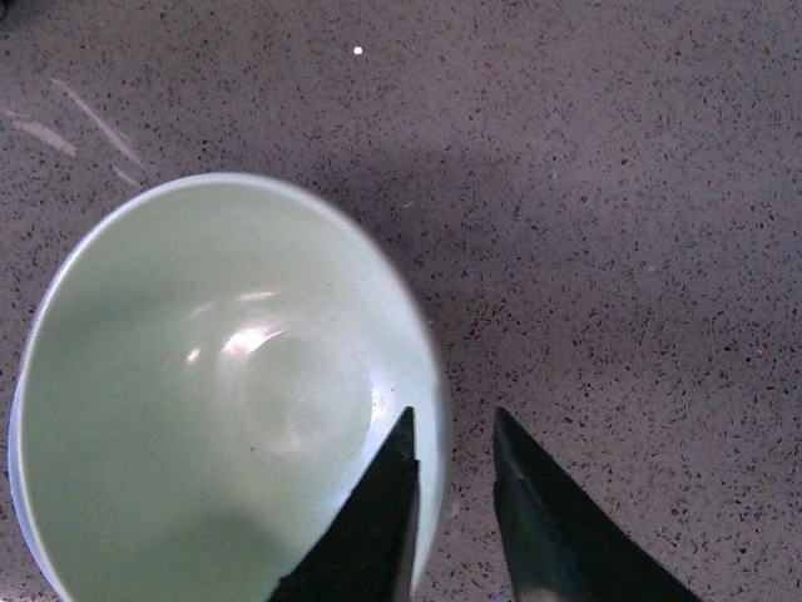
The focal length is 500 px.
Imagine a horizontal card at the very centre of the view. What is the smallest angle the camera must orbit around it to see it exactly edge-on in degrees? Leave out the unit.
81

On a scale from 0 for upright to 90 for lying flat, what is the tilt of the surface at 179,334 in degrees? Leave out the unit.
35

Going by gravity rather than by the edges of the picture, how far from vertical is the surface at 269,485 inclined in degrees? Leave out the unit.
75

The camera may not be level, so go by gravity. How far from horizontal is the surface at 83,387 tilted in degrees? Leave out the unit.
65

